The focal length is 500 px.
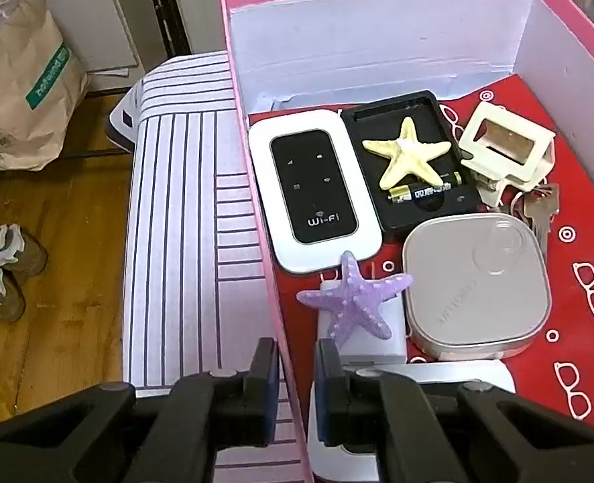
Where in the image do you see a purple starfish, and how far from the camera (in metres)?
(354, 303), 0.230 metres

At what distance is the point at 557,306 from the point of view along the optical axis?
0.786 feet

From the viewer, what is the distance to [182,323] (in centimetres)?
27.0

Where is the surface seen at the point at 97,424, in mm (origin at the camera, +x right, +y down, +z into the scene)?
(-33, 31, 75)

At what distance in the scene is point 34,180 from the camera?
121.3cm

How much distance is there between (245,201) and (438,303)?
0.138m

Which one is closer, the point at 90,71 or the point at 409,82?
the point at 409,82

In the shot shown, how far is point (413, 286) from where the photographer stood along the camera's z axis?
0.777ft

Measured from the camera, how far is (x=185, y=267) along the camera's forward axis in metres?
0.288

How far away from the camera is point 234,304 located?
27.3 cm

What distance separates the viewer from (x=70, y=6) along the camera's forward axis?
107.4 cm

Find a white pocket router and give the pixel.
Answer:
(312, 190)

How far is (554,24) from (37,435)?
0.330 metres

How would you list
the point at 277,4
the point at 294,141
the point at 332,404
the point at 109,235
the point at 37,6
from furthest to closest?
the point at 109,235, the point at 37,6, the point at 294,141, the point at 277,4, the point at 332,404

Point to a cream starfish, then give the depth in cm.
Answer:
(411, 151), 28.0 cm

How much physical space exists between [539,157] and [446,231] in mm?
76

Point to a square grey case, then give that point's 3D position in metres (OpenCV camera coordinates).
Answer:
(477, 287), at (0.087, 0.022, 0.231)

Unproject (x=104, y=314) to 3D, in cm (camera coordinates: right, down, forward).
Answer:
(-40.8, 15.6, 100.6)

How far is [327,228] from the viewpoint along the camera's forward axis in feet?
0.890

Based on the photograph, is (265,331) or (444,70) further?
(444,70)

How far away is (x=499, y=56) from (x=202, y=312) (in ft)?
0.863
